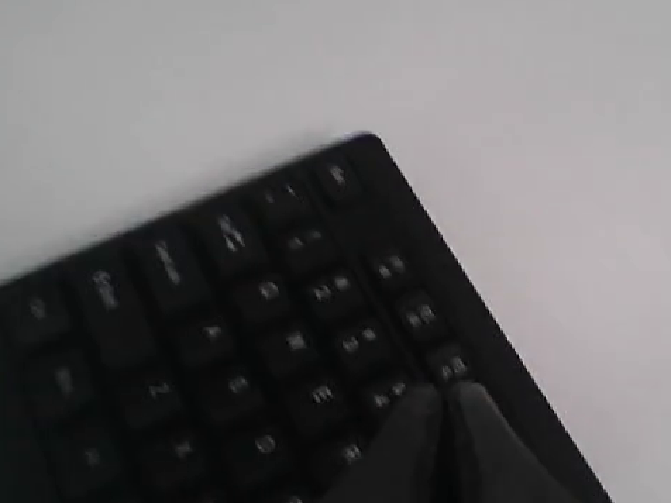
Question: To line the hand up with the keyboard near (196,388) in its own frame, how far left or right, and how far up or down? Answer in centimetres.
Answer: It's 6.7 centimetres to the left and 2.3 centimetres down in the gripper's frame.

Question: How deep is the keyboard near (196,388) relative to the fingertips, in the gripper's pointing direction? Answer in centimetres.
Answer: The keyboard near (196,388): 7.1 centimetres.

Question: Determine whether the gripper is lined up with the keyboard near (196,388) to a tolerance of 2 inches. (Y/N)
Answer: N.

